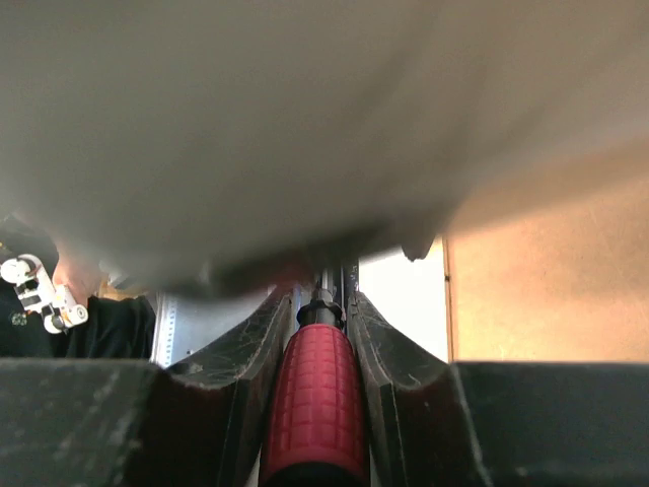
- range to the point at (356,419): 80 mm.
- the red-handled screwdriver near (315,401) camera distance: 79 mm.
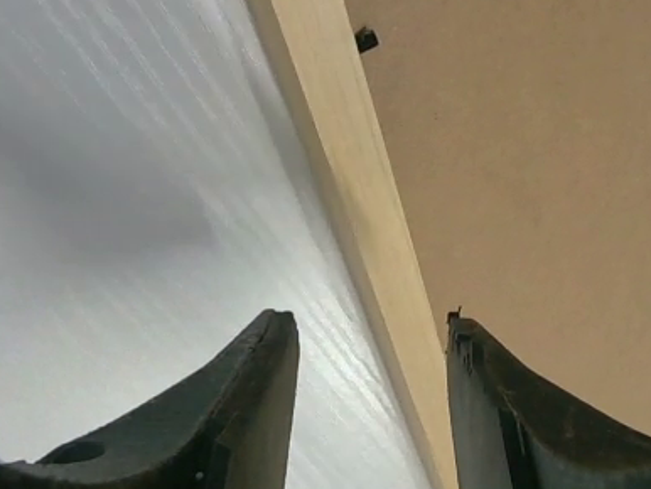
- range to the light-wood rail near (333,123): 151 mm.
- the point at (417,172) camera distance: 179 mm.
